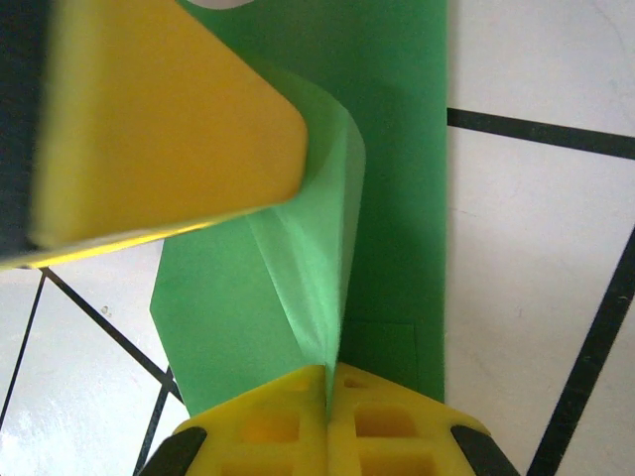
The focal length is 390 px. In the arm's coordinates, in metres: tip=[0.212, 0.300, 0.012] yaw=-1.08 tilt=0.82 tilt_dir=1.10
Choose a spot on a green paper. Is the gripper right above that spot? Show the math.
Green paper: at (250, 295)
Spot straight below the gripper: (333, 384)
Error right in the picture ≈ -0.024 m
Error up in the picture ≈ 0.022 m
Picture right, in the arm's axes = (cos(yaw), sin(yaw)) = (cos(-1.08), sin(-1.08)) = (0.471, -0.882)
Picture up, in the arm's axes = (-sin(yaw), cos(yaw)) = (0.882, 0.471)
Move = error right × picture right + error up × picture up = -0.024 × (0.471, -0.882) + 0.022 × (0.882, 0.471) = (0.008, 0.032) m
Target = tip + move = (0.212, 0.300) + (0.008, 0.032) = (0.220, 0.332) m
Distance to move = √(0.008² + 0.032²) = 0.033 m
Lined up (within 0.02 m)? 0.033 ≥ 0.02, so no
